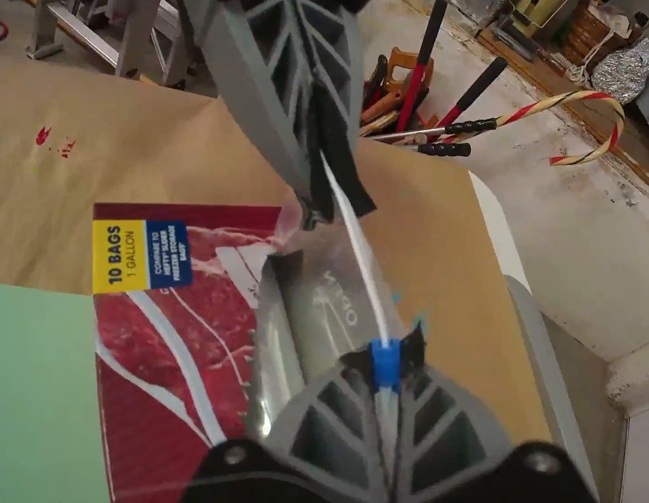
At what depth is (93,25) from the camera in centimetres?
141.7

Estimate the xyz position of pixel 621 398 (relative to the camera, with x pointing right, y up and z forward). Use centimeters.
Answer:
(101.1, -51.2, 131.2)

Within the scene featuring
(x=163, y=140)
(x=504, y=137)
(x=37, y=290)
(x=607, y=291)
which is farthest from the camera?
(x=607, y=291)

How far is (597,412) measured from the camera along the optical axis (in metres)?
1.29

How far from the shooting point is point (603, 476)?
1.16 metres

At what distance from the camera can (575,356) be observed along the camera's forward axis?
1.39 m

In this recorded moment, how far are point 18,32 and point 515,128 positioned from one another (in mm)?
1601

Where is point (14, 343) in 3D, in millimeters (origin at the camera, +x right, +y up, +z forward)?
(-134, -39, 182)

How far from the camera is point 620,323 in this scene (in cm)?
130.1

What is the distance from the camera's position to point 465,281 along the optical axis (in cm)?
29.7

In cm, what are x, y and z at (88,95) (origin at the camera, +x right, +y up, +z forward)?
(-14.5, 9.4, 26.2)

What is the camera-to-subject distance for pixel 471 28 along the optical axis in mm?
1118

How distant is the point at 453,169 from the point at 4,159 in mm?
315

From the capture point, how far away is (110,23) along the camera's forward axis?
1.44 meters

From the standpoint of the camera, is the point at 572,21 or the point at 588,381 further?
the point at 588,381

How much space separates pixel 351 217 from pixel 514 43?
3.990 feet

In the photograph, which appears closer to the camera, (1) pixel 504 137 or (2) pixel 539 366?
(2) pixel 539 366

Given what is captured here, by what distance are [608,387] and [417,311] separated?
59.04 inches

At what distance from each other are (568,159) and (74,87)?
1079 mm

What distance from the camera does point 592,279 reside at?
126.2 cm

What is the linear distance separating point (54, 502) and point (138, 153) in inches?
7.14

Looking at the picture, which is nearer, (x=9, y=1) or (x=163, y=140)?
(x=163, y=140)

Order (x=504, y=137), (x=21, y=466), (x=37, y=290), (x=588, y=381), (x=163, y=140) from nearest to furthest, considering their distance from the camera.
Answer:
(x=21, y=466) → (x=37, y=290) → (x=163, y=140) → (x=504, y=137) → (x=588, y=381)
